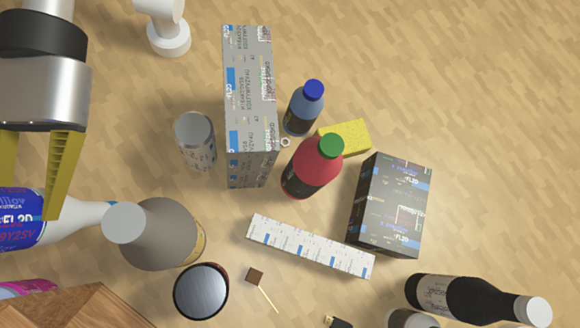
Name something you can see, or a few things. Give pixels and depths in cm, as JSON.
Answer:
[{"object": "plug", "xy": [336, 322], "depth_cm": 52.9}, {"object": "block", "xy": [254, 276], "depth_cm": 51.5}, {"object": "bottle", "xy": [474, 301], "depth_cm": 41.7}]

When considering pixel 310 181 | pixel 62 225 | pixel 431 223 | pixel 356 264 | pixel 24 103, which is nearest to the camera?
pixel 24 103

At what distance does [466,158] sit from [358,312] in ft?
1.159

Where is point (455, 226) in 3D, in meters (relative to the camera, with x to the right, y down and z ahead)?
(0.298, 0.112, 0.614)

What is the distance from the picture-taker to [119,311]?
1.594 feet

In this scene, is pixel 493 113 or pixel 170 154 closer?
pixel 170 154

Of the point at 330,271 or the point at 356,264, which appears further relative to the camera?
the point at 330,271

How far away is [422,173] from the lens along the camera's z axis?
55.7 centimetres

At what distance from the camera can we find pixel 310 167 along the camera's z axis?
430 mm

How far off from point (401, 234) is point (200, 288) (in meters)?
0.303

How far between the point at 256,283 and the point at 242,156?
0.225 m

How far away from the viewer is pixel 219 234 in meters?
0.543

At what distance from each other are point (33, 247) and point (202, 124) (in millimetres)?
221

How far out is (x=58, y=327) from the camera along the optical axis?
17.56 inches

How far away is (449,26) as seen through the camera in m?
0.734

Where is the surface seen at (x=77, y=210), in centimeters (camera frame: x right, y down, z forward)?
(-22.7, 5.0, 36.5)

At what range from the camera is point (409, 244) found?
52.1 centimetres

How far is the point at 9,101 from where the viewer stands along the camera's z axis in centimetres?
32.3
